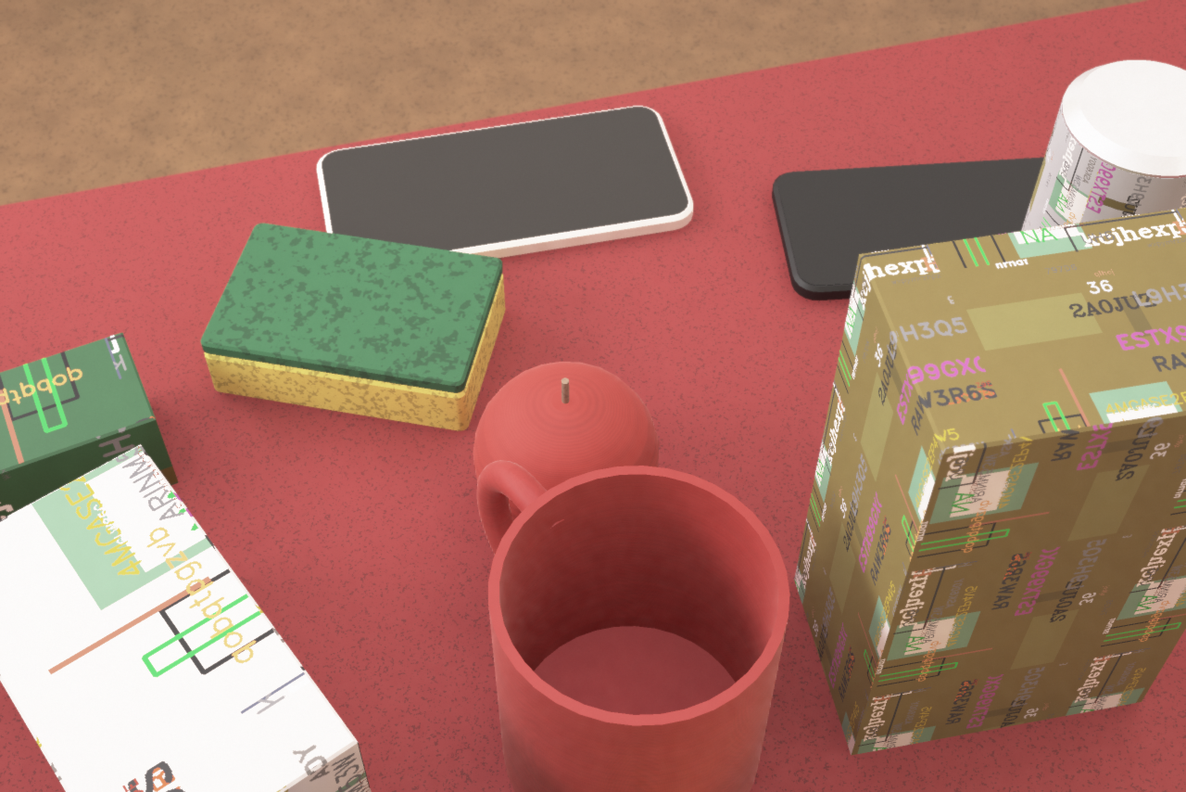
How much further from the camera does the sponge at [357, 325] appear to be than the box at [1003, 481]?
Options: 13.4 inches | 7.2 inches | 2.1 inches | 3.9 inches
7.2 inches
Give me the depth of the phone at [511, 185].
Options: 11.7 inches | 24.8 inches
24.8 inches
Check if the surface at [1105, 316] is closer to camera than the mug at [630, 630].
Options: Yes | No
Yes
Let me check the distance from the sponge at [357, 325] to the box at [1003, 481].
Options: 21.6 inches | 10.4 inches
10.4 inches
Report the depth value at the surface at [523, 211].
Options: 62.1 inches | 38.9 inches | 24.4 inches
24.4 inches
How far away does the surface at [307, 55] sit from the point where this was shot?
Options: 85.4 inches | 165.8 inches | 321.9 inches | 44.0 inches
85.4 inches
